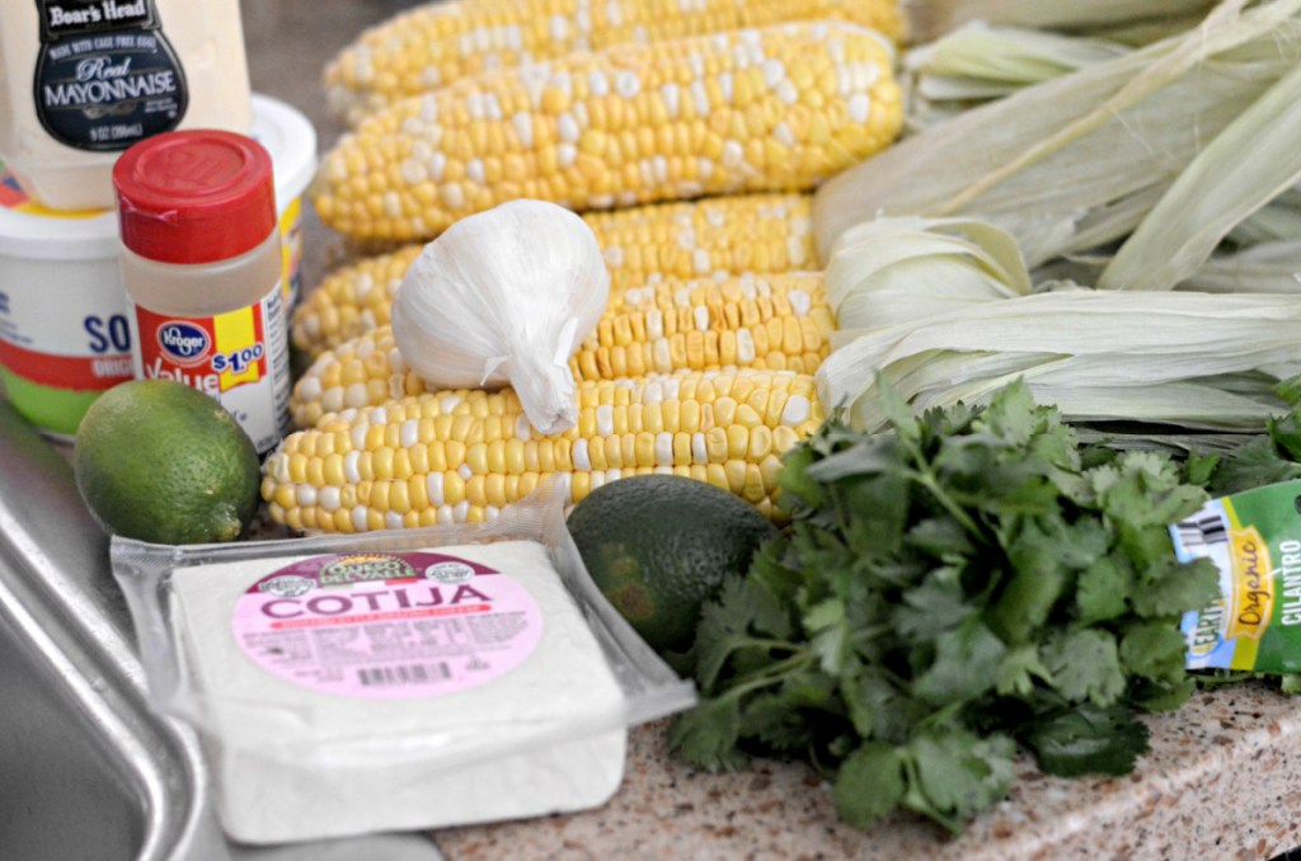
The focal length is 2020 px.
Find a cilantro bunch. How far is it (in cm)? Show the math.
Position in the image: (952, 610)
Opposite edges: (670, 732), (1205, 497)
Apparent span = √((1205 - 670)² + (732 - 497)²) = 584 px
Actual span ≈ 14.8 cm
Distance = focal length × actual span / apparent span = 2020 × 14.8 / 584 = 51.2 cm
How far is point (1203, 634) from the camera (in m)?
0.542
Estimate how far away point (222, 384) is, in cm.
63.9
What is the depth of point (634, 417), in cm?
61.4
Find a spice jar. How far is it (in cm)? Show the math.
Position in the image: (207, 273)
Opposite edges: (173, 132), (259, 450)
Apparent span = √((259 - 173)² + (450 - 132)²) = 329 px
Actual span ≈ 10.1 cm
Distance = focal length × actual span / apparent span = 2020 × 10.1 / 329 = 62.0 cm
